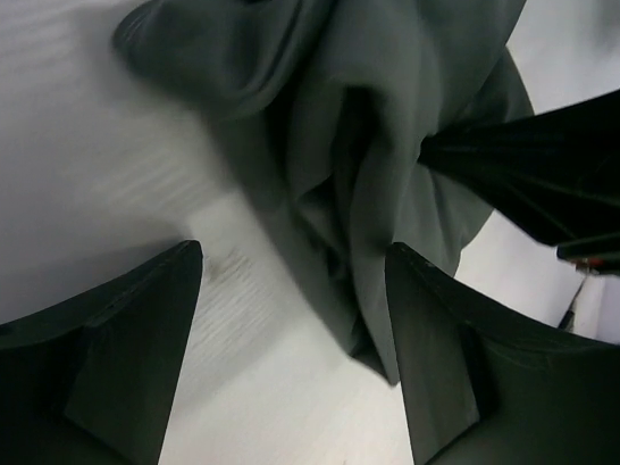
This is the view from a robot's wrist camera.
- Is the arm lined up on the cloth at pixel (367, 32), give or take 5 cm?
- no
- how far away is the cloth at pixel (367, 32) from the camera in this shot
Tell me briefly.
- Roughly 12.5 cm.
